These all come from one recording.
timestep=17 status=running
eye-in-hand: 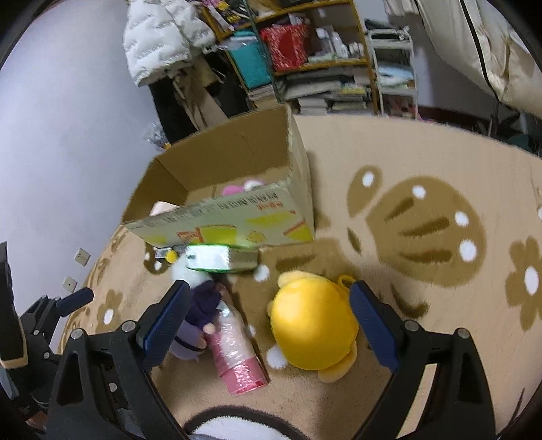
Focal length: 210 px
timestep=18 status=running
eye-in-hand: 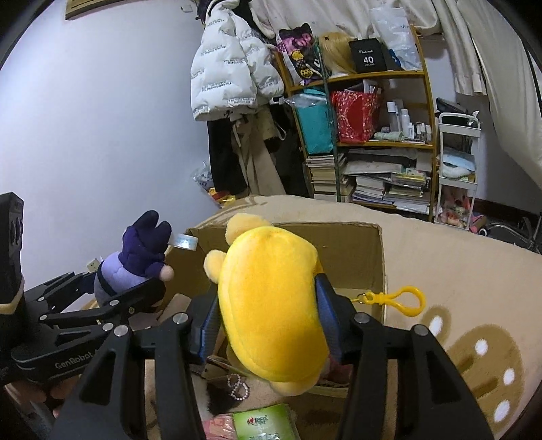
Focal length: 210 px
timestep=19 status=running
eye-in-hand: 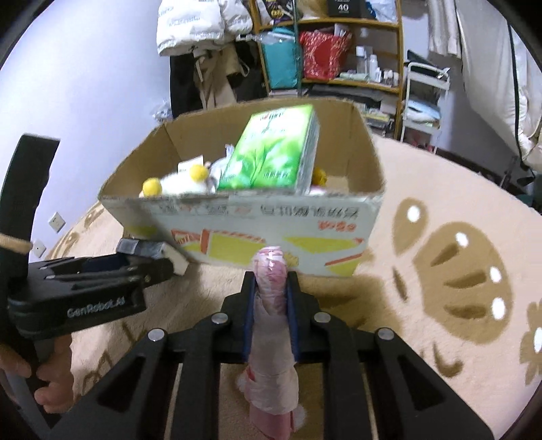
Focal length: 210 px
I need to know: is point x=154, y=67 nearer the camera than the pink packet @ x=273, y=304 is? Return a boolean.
False
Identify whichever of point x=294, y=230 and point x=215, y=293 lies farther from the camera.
Point x=215, y=293
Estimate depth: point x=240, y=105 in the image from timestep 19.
20.8 centimeters
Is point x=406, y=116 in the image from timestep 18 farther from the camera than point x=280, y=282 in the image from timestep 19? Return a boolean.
True
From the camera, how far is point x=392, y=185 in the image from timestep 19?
25.8 centimeters
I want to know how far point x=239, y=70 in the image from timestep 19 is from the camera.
91.3 centimeters
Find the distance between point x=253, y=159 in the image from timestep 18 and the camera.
113.9 centimeters
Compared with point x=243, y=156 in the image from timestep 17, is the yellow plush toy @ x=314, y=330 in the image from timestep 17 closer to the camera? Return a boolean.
True
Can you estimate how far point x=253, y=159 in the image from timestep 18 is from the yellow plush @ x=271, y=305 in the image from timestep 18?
112.9 centimeters
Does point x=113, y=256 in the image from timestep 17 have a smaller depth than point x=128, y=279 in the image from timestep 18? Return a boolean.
False
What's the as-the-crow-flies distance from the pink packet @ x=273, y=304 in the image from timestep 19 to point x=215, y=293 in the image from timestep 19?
11.6 centimeters
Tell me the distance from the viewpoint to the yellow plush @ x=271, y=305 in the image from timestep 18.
9.0 centimeters
